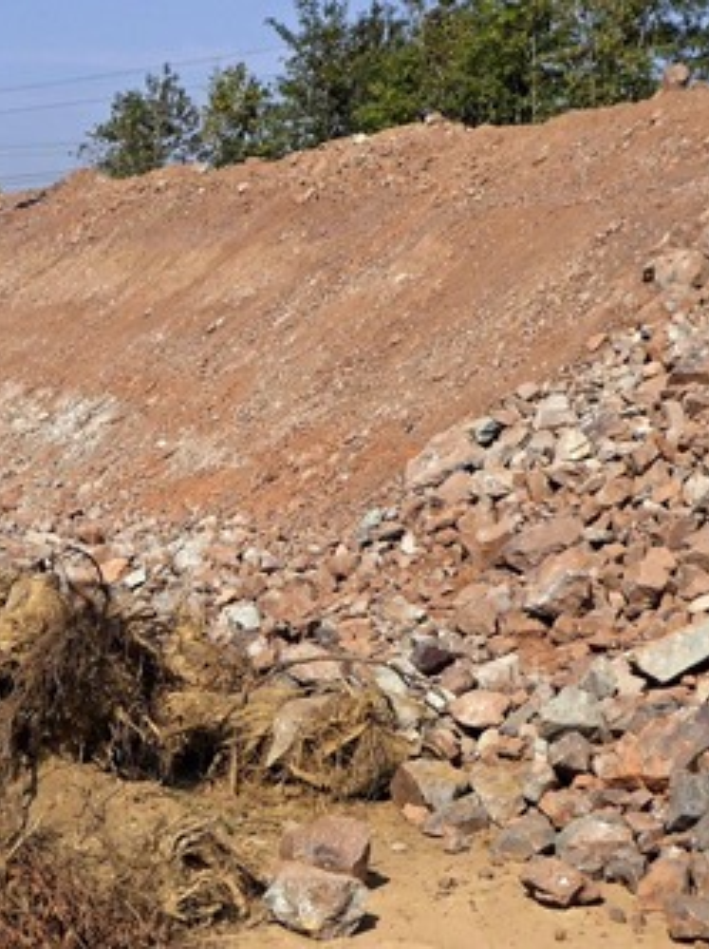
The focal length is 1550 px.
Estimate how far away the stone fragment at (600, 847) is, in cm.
657.4
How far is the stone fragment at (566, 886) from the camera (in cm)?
640.6
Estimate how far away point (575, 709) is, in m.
7.379
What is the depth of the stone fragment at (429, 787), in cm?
752.0
